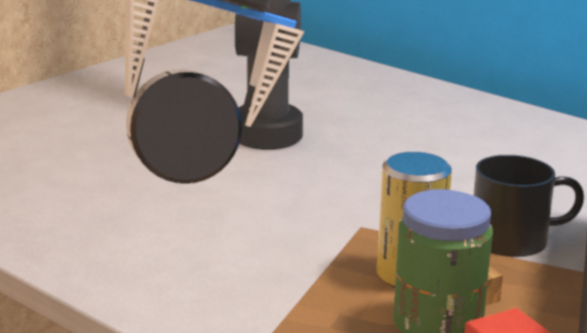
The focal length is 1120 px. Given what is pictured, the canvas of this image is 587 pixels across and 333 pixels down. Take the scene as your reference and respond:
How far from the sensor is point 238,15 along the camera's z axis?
135.2 centimetres

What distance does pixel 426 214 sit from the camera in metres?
0.964

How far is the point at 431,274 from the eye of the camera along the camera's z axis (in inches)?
37.88

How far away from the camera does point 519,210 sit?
112.9 centimetres

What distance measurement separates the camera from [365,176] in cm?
133.2

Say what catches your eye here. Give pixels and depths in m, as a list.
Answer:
- jar (441, 265): 0.956 m

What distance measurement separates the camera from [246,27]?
1349 millimetres

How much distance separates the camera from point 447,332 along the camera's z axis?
0.982 metres

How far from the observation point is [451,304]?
0.971 metres
